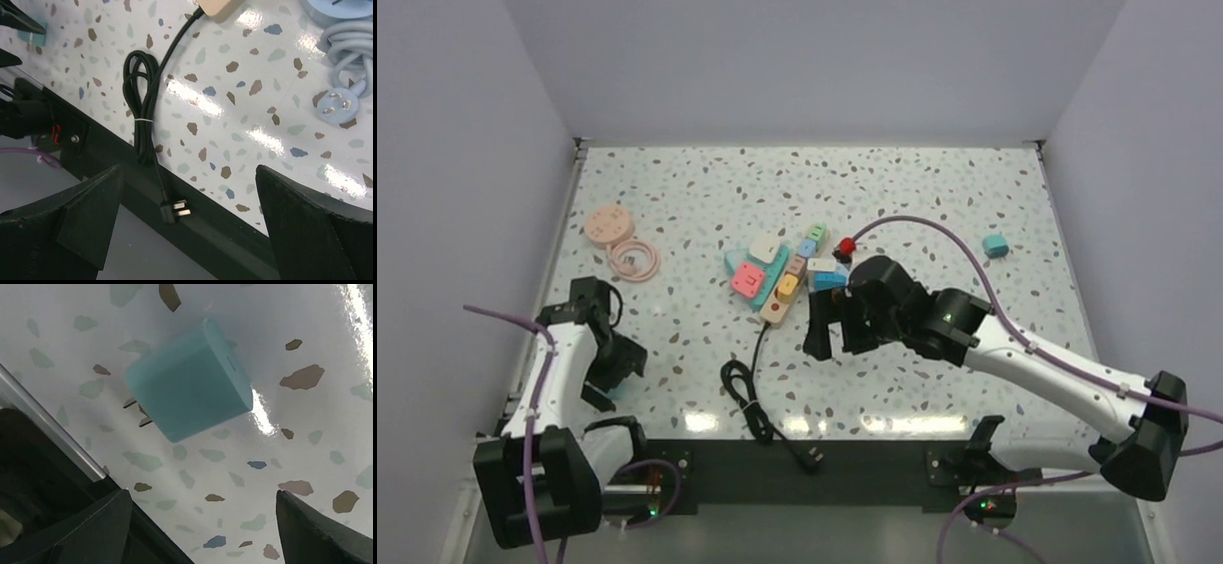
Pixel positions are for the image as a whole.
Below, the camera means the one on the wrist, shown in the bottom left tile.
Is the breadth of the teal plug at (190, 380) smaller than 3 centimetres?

No.

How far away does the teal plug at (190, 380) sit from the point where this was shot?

12.6 centimetres.

